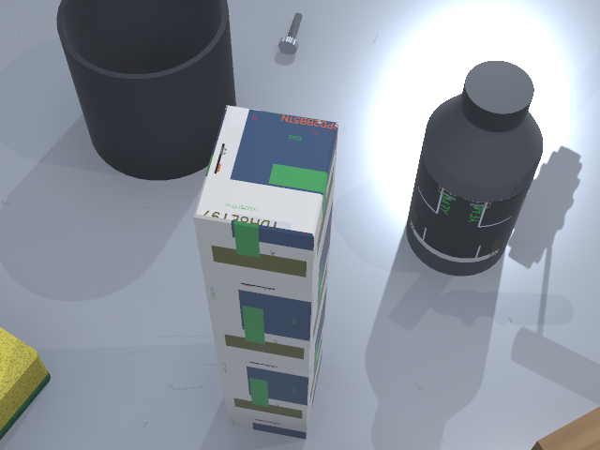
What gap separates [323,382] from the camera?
459 mm

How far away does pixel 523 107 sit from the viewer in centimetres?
39.5

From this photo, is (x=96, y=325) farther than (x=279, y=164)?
Yes

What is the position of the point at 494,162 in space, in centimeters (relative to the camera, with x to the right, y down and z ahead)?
(8.7, -2.8, 41.3)

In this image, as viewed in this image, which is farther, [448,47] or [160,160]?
[448,47]

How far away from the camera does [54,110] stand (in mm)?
547

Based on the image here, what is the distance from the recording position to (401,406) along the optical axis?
453 millimetres

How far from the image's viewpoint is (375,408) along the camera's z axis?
17.80 inches

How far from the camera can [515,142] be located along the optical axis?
1.348ft

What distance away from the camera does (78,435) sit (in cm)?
44.4

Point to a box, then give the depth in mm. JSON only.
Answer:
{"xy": [268, 262], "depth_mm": 300}

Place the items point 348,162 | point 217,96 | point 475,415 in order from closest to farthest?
1. point 475,415
2. point 217,96
3. point 348,162

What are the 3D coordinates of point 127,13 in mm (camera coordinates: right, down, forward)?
(-97, -119, 521)

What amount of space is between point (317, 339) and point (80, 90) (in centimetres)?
19.0

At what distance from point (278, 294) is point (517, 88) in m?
0.15

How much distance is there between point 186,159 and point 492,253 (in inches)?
6.82

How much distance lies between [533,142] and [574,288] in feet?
0.34

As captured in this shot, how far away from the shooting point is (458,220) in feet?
1.46
